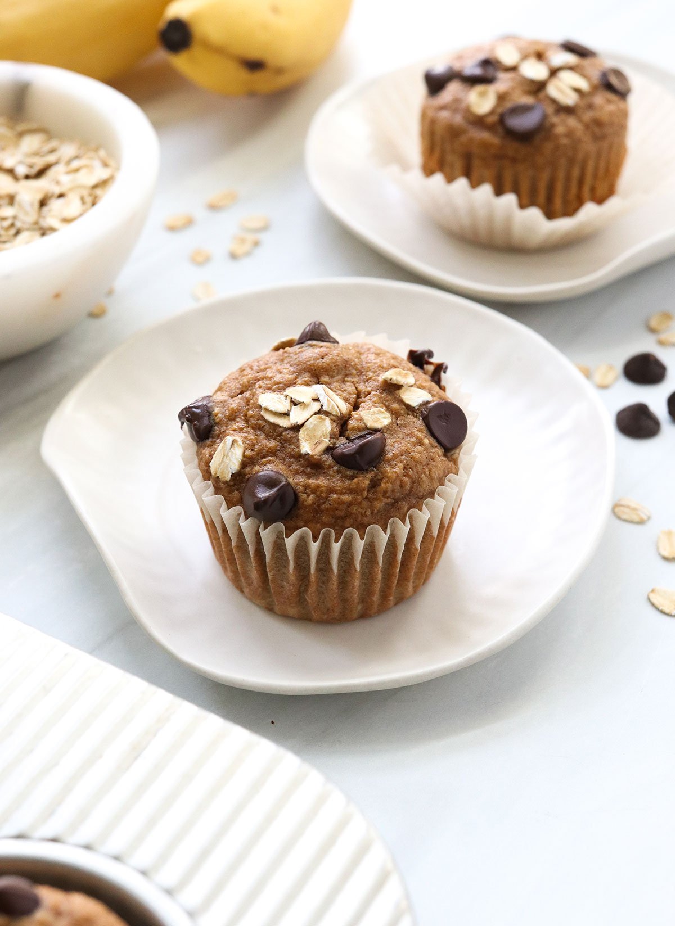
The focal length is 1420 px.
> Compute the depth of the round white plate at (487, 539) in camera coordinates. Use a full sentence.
The scene depth at the round white plate at (487, 539) is 370 millimeters.
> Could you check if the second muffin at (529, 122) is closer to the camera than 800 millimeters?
yes
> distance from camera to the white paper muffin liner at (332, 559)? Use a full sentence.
Relative to the camera, the white paper muffin liner at (332, 559) sits at a depth of 336 millimeters.
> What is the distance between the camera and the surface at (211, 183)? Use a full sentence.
The camera sees the surface at (211, 183) at a depth of 502 millimeters.
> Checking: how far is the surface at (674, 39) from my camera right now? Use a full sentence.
From where the picture was taken, the surface at (674, 39) is about 559 millimeters away.
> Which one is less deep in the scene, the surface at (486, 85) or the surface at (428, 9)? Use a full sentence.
Between the surface at (428, 9) and the surface at (486, 85), the nearer to the camera turns out to be the surface at (486, 85).
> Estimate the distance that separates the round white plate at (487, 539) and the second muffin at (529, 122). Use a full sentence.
The straight-line distance between the round white plate at (487, 539) and the second muffin at (529, 122) is 136 millimeters.
